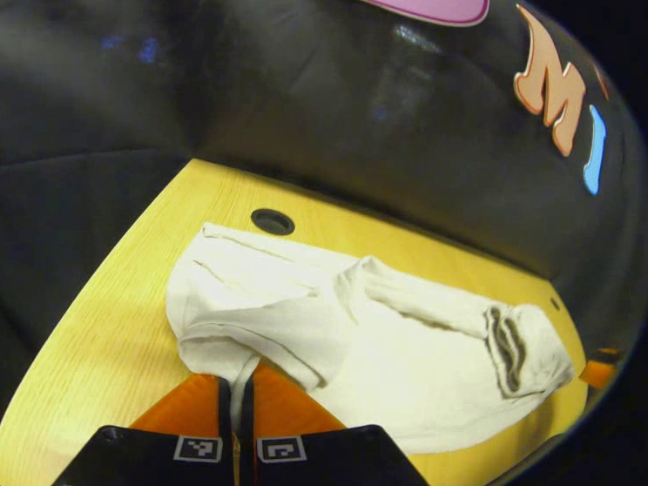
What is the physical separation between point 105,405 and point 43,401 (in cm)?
3.7

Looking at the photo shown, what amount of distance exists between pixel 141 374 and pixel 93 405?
3.6cm

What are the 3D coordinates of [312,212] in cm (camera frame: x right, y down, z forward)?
(-1.4, -4.2, 34.2)

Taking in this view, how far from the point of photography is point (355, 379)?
16.0 centimetres

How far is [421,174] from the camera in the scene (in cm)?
38.0

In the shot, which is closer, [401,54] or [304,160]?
[401,54]

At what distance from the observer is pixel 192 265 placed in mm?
176

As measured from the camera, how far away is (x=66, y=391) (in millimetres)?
75

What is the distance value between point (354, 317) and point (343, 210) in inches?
8.55

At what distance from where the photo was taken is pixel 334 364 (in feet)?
0.503

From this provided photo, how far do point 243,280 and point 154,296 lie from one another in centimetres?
6.3

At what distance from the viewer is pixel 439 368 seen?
0.194 meters

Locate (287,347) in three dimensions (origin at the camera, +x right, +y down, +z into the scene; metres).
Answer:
(-0.017, 0.065, 0.142)

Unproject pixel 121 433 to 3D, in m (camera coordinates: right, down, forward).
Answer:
(-0.053, 0.067, 0.047)

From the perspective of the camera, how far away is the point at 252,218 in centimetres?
28.0

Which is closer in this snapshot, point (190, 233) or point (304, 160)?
point (190, 233)

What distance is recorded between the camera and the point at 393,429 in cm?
13.7

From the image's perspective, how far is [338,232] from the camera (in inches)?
13.03

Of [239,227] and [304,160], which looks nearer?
[239,227]

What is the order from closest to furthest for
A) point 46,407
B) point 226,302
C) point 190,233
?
1. point 46,407
2. point 226,302
3. point 190,233

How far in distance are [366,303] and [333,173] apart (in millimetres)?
224

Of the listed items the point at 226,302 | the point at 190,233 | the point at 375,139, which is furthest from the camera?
the point at 375,139

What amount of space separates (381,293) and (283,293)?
0.288ft
